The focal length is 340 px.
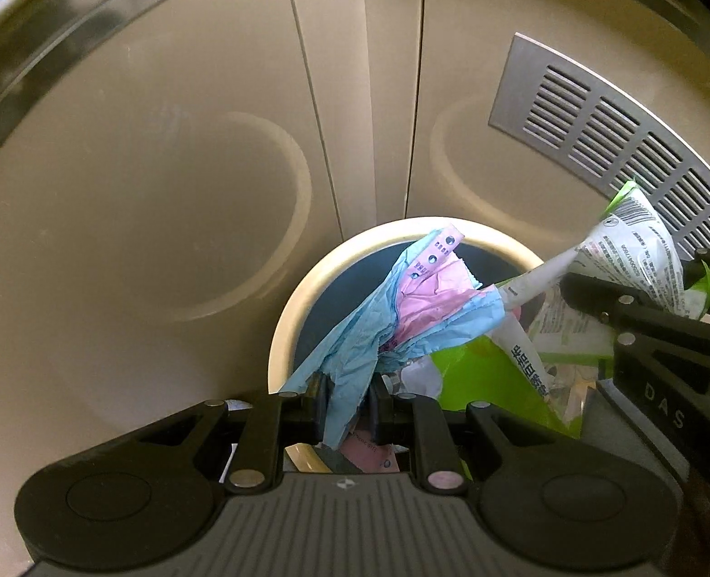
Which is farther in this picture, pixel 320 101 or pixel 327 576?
pixel 320 101

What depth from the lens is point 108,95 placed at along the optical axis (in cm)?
9.2

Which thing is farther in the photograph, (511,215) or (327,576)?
(511,215)

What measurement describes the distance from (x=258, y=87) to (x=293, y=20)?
0.048m

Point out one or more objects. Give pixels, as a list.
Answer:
- round bin [283, 323]

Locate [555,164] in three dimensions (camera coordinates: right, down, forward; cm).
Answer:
(15.5, -9.7, 21.4)

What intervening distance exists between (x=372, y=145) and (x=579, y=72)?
21.8 cm

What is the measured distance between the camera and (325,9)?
0.159 m

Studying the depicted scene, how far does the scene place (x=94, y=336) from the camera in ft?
0.483

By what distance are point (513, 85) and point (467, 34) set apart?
48mm

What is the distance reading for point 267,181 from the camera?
21.9 cm

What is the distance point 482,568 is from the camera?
3.4 centimetres

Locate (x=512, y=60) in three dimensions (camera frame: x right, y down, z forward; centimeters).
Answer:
(10.5, -15.3, 16.9)

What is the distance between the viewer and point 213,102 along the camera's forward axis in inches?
5.66

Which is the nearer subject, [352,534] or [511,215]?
[352,534]

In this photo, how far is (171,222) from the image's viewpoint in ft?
0.539

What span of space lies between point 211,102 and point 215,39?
0.115ft

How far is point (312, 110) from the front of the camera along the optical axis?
0.214m
